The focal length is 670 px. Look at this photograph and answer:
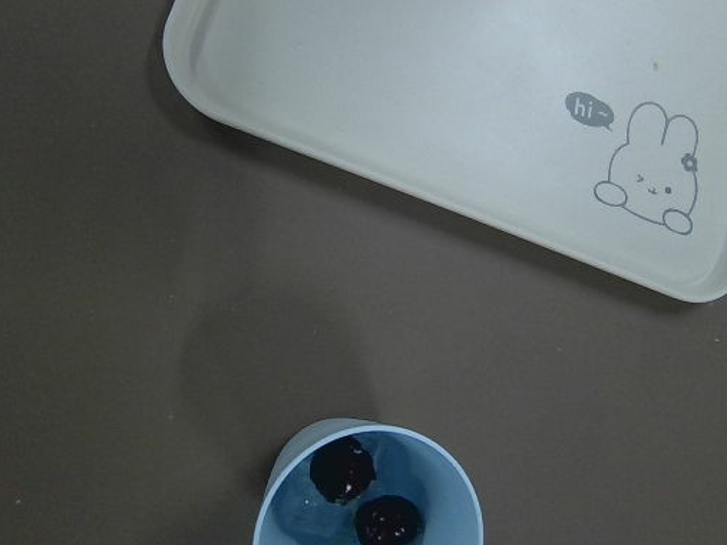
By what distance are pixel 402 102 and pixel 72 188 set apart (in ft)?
0.50

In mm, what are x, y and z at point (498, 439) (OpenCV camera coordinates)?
(64, 79, 317)

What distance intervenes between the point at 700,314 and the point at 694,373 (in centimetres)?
3.1

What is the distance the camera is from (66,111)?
28.8 centimetres

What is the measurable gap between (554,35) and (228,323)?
0.711ft

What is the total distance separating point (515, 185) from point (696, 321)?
0.12 m

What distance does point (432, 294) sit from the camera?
31.5cm

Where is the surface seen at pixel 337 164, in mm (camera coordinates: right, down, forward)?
(-12, -49, 304)

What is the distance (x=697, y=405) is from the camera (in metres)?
0.34

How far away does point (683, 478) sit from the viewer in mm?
336

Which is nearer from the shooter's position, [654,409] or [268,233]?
[268,233]

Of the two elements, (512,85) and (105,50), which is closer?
(105,50)

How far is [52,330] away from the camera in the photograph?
0.925 feet

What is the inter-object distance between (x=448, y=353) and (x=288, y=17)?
17.4cm

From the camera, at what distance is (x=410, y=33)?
32.0cm

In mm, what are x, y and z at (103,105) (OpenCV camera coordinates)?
(-112, -72, 291)

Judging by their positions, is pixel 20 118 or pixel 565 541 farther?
pixel 565 541

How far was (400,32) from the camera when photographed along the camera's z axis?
319 millimetres

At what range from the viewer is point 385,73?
316 millimetres

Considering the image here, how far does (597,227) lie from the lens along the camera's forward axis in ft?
1.09

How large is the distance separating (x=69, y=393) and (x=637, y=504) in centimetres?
27.0
